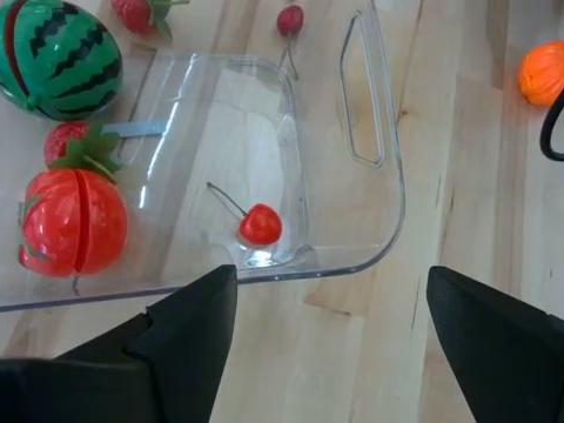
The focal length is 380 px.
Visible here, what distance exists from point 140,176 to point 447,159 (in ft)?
0.716

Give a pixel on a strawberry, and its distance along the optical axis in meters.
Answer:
(71, 145), 0.200 meters

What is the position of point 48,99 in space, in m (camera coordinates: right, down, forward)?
(-0.115, -0.056, 0.193)

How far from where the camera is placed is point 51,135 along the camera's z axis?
0.210m

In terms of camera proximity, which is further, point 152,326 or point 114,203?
point 114,203

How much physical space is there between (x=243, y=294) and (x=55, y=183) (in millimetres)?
117

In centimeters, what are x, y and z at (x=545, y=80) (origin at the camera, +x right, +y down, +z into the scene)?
(20.5, -10.2, 28.5)

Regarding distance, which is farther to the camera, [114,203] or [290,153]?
[290,153]

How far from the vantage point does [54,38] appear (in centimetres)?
18.4

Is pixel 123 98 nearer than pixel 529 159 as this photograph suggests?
Yes

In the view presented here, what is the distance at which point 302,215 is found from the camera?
253mm

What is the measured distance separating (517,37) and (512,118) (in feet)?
0.264

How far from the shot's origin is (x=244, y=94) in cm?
26.4

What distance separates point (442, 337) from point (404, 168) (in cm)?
19.7

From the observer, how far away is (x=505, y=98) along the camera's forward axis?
307mm

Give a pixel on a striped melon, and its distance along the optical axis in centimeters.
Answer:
[53,56], 18.4 centimeters

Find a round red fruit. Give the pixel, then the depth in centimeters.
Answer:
[76,223], 17.7 centimeters

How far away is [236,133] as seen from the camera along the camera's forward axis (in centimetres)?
25.6

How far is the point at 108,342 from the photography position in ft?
0.208

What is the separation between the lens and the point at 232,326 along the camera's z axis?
0.100 m

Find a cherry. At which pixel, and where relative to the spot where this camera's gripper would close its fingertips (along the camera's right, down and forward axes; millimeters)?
(259,223), offset (-28, -13, 114)
